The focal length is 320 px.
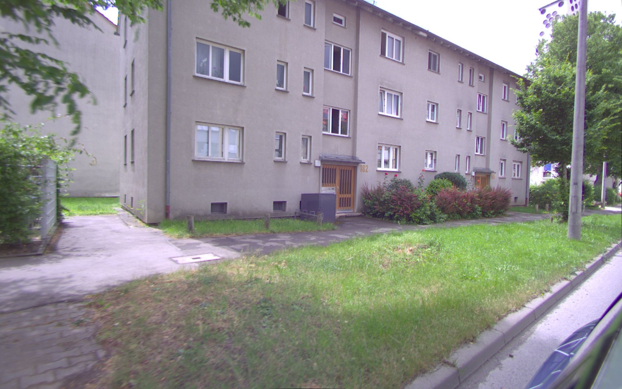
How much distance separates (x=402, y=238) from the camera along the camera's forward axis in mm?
7107

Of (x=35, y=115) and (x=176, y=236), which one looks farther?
(x=35, y=115)

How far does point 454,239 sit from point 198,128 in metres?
8.31

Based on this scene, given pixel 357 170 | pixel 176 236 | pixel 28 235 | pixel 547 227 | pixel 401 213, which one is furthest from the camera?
pixel 357 170

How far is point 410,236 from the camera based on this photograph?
275 inches

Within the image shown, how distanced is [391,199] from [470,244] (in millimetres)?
6486

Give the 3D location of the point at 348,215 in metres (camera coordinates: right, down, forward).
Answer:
(1.76, 1.02, 13.64)

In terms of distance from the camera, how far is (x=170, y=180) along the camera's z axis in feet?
32.8

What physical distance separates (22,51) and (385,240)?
6.61 meters

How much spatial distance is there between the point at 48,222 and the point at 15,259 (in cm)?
222

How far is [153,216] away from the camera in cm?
976

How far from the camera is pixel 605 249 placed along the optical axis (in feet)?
24.7

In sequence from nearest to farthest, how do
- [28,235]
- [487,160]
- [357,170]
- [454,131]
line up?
[28,235] < [357,170] < [454,131] < [487,160]

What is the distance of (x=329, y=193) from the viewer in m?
11.7

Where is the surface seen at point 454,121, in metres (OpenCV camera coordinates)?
(8.61, -3.86, 18.73)

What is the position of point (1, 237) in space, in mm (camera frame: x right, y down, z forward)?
(-5689, 840, 5989)

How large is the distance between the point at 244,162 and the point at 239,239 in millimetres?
4236

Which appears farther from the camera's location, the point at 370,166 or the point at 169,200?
the point at 370,166

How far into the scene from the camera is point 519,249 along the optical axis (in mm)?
6379

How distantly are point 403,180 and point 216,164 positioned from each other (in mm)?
7479

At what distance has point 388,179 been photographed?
51.5 ft

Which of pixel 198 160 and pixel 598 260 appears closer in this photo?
pixel 598 260

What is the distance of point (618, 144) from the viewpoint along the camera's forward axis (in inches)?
807
